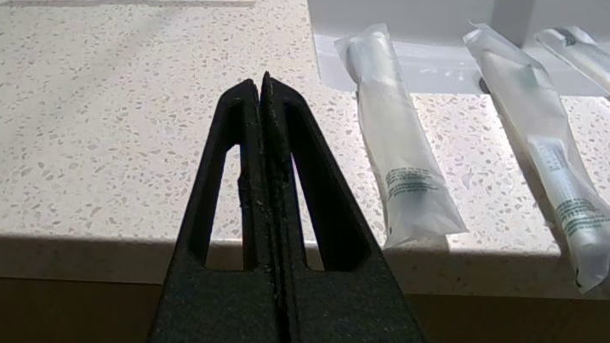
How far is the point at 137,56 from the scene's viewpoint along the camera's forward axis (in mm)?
388

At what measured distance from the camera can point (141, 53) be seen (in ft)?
1.29

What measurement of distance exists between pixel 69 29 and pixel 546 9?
0.54 m

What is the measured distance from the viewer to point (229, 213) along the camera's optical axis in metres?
0.28

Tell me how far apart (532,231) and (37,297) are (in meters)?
0.27

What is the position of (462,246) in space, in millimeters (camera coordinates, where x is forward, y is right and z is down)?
(290, 75, 36)

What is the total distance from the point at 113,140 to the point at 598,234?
0.25 metres

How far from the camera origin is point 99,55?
385 millimetres

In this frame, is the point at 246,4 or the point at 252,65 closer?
the point at 252,65

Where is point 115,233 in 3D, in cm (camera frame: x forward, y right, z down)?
(27.1, -9.6, 3.2)

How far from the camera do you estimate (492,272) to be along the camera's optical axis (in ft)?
0.99

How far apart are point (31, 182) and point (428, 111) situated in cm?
24.4

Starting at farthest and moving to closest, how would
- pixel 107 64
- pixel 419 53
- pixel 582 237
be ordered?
pixel 419 53 → pixel 107 64 → pixel 582 237

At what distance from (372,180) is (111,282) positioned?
0.15 metres

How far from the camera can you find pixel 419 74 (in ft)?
2.15

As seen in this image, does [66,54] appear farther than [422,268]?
Yes

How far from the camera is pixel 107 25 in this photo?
0.42 m

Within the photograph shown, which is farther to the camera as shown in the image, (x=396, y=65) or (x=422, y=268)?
(x=396, y=65)

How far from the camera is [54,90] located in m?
0.35

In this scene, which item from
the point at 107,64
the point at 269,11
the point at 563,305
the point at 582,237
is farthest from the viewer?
the point at 269,11

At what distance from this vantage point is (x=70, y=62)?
376 millimetres

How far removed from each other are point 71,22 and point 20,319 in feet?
0.76

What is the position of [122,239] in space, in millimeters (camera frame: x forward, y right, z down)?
(271, -92, 34)
